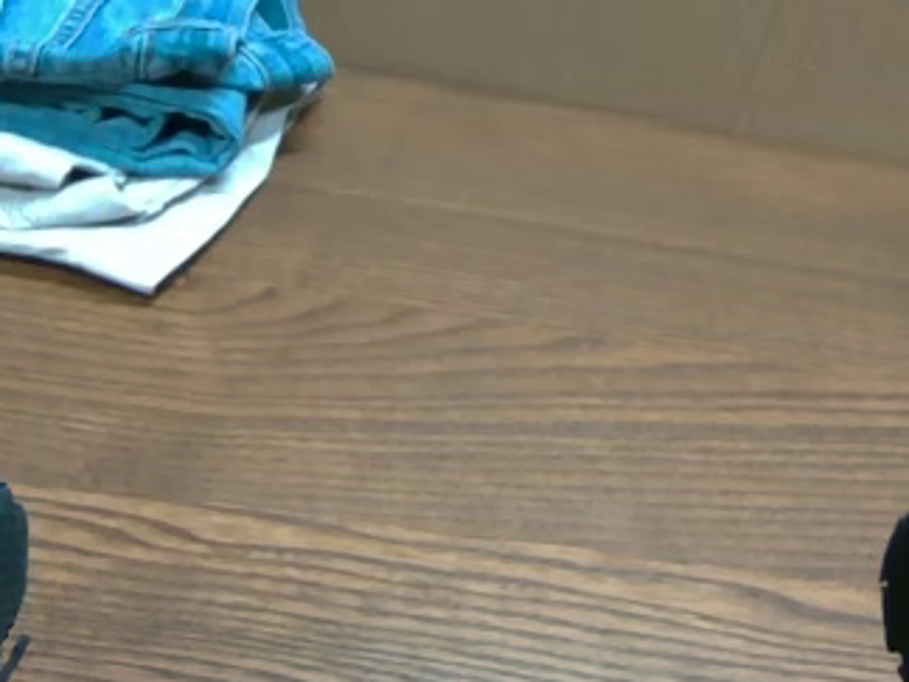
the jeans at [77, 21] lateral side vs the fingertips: left
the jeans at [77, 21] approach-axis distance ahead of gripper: 13.5 in
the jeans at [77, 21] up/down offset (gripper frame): down: 1.3 in
